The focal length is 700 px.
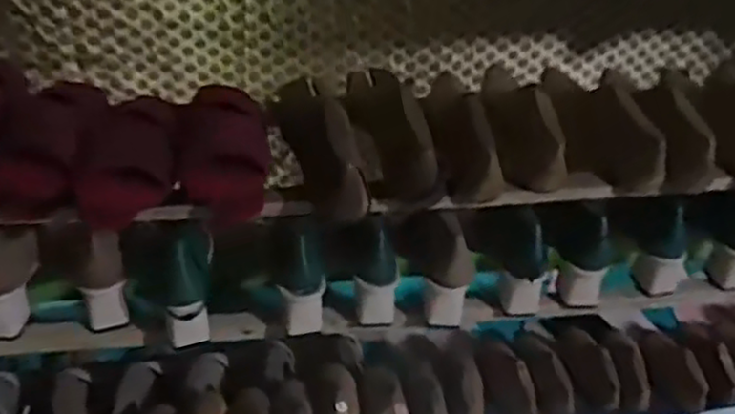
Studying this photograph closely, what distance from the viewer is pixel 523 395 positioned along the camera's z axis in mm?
890

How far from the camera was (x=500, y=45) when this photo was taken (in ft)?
3.504

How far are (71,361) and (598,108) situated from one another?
35.30 inches

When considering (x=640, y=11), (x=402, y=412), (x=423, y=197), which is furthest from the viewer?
(x=640, y=11)

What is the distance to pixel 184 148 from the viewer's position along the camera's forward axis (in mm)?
739

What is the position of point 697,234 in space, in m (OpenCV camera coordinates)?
(0.459, 0.038, 0.980)

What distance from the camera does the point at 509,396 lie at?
90.4cm

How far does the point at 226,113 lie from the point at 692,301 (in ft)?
3.049

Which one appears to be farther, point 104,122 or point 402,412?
point 402,412

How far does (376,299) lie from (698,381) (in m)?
0.433

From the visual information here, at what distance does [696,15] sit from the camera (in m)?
1.089

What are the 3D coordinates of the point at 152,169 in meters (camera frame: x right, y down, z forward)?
(-0.209, -0.037, 0.685)

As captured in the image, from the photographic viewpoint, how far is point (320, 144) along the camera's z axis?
0.730 meters

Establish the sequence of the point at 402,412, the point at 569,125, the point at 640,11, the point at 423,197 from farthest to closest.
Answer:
1. the point at 640,11
2. the point at 569,125
3. the point at 402,412
4. the point at 423,197

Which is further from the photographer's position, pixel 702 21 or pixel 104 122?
pixel 702 21

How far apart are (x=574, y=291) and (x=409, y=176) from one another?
1.014 ft

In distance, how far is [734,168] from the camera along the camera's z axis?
89.8cm

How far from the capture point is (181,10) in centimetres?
96.6

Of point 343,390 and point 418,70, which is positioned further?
point 418,70

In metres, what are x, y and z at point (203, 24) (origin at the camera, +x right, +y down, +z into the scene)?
(-0.228, -0.255, 0.982)

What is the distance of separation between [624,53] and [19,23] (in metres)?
0.882

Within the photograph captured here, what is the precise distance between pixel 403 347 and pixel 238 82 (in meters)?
0.496

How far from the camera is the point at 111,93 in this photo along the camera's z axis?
1007mm
